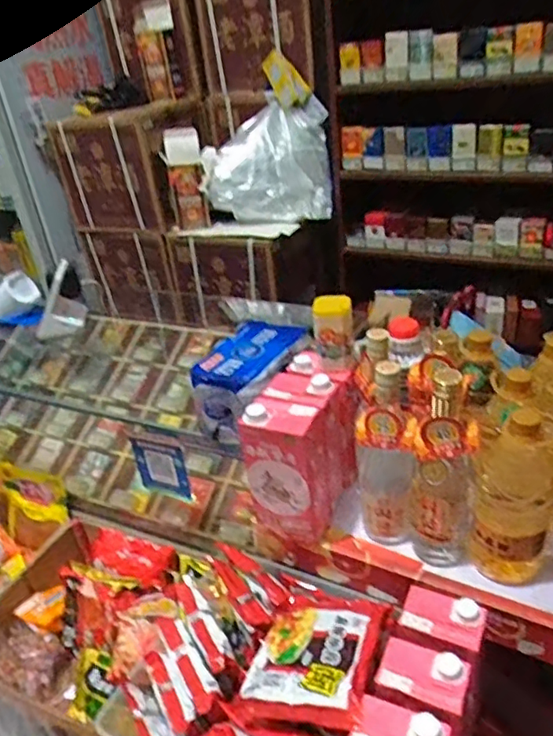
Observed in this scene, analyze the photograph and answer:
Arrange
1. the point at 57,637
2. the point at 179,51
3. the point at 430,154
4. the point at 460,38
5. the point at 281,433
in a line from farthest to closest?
the point at 179,51 → the point at 430,154 → the point at 460,38 → the point at 57,637 → the point at 281,433

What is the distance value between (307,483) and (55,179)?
145.0 cm

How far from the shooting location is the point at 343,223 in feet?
5.778

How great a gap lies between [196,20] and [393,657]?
5.662 ft

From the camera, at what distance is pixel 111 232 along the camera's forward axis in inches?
72.36

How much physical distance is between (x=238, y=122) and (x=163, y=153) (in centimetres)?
25.4

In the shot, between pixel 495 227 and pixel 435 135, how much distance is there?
0.999 ft

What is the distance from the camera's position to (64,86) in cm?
175.9

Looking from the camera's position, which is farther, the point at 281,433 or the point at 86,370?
the point at 86,370

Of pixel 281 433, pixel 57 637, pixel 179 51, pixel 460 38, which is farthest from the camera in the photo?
pixel 179 51

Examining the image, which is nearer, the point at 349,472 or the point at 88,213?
the point at 349,472

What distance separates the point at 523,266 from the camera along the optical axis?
1.669 meters

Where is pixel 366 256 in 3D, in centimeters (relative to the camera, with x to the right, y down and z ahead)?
(28.7, -35.7, 186.3)

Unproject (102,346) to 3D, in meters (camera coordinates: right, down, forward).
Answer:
(-0.435, -0.054, 1.461)

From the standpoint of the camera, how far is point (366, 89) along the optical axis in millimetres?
1550

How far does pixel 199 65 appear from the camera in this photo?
1.754m

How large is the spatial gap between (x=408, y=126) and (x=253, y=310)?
2.171 ft

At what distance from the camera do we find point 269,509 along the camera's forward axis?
80.6 centimetres

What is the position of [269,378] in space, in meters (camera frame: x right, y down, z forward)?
(-0.010, 0.015, 0.851)

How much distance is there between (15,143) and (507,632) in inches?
67.28

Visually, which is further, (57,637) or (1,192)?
(1,192)

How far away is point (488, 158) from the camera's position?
4.948 feet

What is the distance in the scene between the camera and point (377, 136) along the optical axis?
1604mm
